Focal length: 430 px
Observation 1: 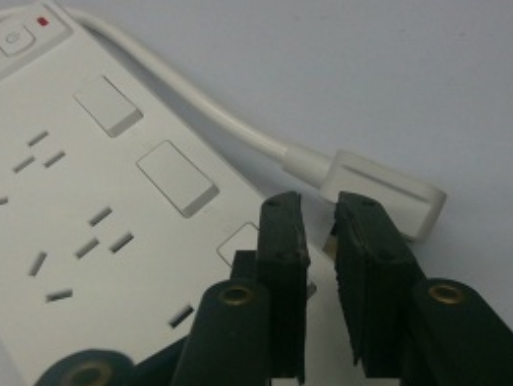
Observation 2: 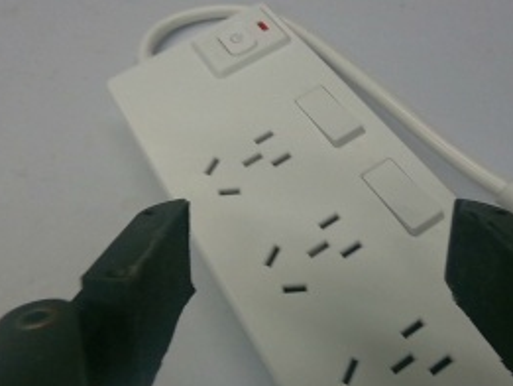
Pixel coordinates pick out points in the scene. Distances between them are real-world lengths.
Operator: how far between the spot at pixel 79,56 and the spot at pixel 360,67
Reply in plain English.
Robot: 16 cm or so.
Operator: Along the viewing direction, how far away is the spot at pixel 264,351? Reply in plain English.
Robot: Looks like 13 cm.
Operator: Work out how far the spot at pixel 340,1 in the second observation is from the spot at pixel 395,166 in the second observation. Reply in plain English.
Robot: Straight line: 13 cm.
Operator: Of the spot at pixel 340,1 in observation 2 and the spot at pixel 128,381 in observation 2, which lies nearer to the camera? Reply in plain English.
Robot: The spot at pixel 128,381 in observation 2 is closest.
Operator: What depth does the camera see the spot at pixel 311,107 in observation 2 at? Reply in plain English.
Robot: I'd say 18 cm.
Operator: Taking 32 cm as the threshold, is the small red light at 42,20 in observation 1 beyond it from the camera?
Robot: No
